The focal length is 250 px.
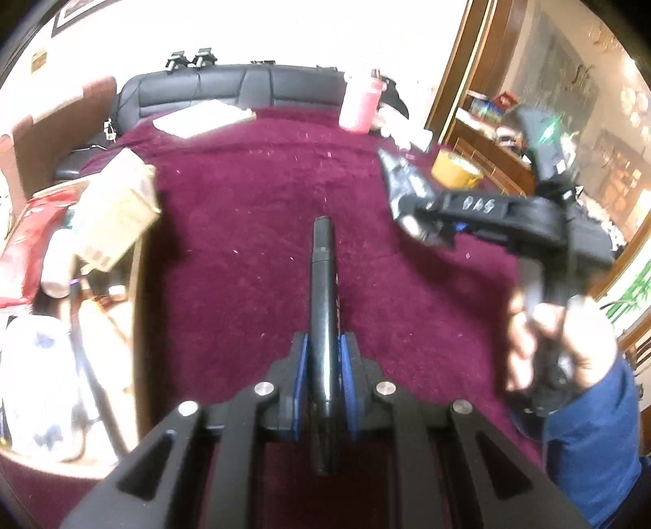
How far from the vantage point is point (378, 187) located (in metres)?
0.35

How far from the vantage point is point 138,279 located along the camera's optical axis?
144 millimetres

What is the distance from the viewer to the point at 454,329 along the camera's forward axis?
0.21 m

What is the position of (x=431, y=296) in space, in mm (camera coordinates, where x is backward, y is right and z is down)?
(-229, 104, 21)

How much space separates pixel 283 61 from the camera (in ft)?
3.70

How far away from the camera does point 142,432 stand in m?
0.09

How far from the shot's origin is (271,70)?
1044mm

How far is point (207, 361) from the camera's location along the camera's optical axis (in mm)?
146

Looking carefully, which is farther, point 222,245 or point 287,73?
point 287,73

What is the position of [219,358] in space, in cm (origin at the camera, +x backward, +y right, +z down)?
(-15.0, -7.1, 5.6)

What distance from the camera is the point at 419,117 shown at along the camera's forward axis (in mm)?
1560

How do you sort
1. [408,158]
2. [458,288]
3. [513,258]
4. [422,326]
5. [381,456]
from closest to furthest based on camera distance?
[381,456] < [422,326] < [458,288] < [513,258] < [408,158]

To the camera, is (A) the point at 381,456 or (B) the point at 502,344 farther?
(B) the point at 502,344

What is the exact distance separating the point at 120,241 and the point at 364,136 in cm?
54.7

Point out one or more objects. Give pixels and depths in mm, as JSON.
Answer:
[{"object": "crimson velvet tablecloth", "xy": [244, 212], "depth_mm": 253}, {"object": "slim black plastic marker pen", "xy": [323, 325], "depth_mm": 122}]

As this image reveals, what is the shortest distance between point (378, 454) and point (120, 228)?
239mm

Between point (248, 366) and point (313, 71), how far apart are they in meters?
1.57

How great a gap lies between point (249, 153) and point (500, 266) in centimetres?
41.8
